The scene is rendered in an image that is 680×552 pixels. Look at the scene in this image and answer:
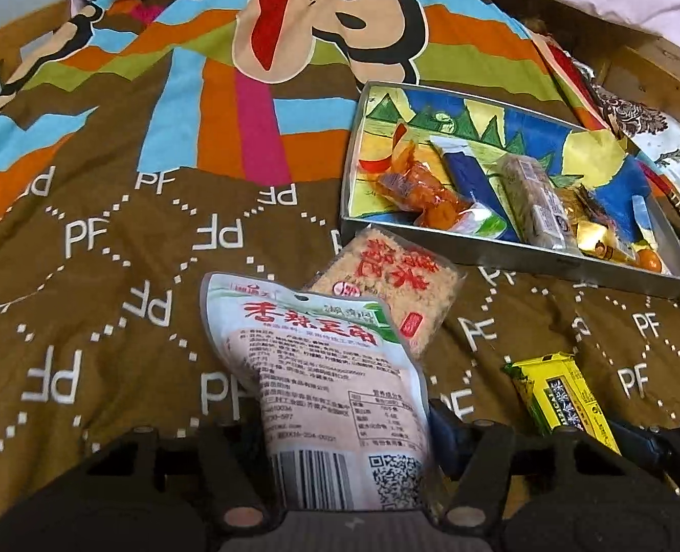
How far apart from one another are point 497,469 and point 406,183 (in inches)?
10.38

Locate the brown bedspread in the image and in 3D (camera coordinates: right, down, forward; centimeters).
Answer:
(95,278), at (-14.0, -0.2, 18.5)

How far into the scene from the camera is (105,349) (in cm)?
16.2

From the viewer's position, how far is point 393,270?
235 millimetres

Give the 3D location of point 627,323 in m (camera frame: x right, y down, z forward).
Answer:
(0.243, 0.034, 0.252)

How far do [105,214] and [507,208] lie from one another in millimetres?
339

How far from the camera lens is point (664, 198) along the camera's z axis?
1.126 feet

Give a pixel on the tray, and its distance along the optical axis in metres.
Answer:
[505,257], 0.275 metres

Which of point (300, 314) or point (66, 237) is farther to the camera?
point (66, 237)

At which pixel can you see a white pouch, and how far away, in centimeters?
(331,379), 12.3 centimeters

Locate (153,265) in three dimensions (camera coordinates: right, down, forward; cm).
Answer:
(-11.4, -0.9, 21.3)

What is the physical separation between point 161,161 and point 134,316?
5.45 inches

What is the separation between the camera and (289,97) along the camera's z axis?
38.1 cm

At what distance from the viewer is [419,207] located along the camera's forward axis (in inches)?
11.59

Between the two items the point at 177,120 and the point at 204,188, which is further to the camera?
the point at 177,120

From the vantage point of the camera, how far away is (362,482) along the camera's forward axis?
96mm

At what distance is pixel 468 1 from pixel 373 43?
23.5cm

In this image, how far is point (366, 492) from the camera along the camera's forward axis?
9.4 centimetres

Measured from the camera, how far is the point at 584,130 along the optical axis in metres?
0.41

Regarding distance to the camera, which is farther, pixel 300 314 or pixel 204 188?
pixel 204 188
